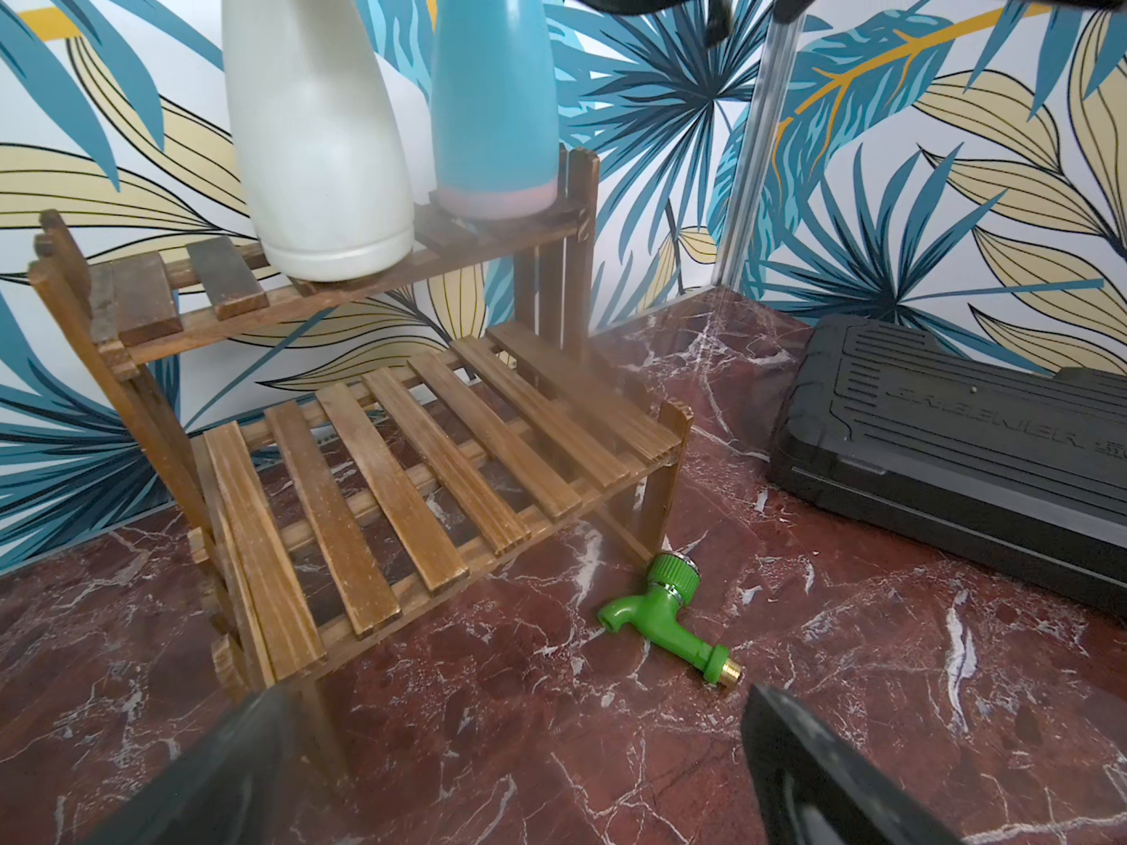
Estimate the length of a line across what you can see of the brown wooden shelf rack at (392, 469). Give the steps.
Physical size ≈ 30.7 cm
Edges: (177, 502), (588, 306)
Size in the image = √((588 − 177)² + (502 − 306)²) = 455 px
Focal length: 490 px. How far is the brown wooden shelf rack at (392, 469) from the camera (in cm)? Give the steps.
Distance = focal length × physical size ÷ size in the image = 490 × 30.7 ÷ 455 = 33.1 cm
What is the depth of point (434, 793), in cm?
32.3
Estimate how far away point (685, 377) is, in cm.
67.0
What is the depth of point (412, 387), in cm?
42.2
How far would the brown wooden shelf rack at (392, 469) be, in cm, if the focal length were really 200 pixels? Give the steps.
Distance = focal length × physical size ÷ size in the image = 200 × 30.7 ÷ 455 = 13.5 cm
